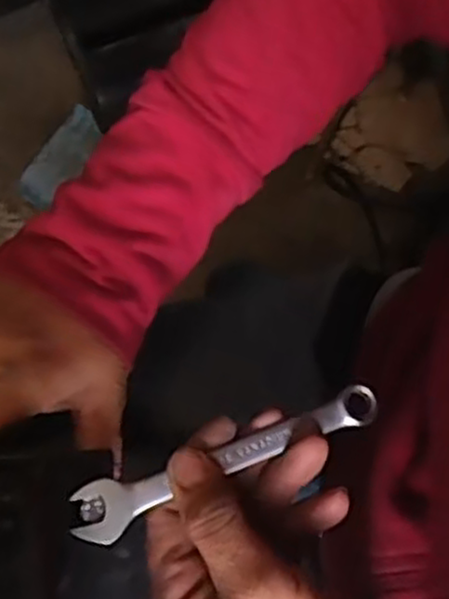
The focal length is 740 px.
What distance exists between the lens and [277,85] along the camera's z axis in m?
0.328

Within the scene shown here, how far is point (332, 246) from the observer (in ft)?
2.792

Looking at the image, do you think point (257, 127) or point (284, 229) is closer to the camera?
point (257, 127)

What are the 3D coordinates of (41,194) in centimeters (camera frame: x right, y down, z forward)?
(-21.9, -12.6, 87.3)

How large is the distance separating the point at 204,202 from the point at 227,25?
0.081 m

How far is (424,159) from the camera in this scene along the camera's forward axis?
2.913ft

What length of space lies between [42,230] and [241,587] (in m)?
0.172

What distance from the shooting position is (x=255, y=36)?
1.048 ft

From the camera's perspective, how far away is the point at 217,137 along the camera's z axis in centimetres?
32.8

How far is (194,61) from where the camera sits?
33.4 centimetres

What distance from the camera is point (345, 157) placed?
89.2 centimetres

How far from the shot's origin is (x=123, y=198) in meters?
0.326

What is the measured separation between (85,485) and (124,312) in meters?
0.076

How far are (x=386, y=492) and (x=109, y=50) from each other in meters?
0.588

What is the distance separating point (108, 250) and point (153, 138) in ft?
0.182

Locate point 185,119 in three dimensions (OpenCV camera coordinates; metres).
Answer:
(-0.018, -0.081, 0.325)

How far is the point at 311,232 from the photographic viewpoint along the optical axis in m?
0.856

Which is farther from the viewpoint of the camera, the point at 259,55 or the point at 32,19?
the point at 32,19

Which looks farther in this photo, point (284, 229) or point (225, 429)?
point (284, 229)

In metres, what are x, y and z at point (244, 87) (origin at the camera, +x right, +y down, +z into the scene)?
(0.009, -0.096, 0.326)

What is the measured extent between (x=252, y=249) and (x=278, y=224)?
0.160 ft
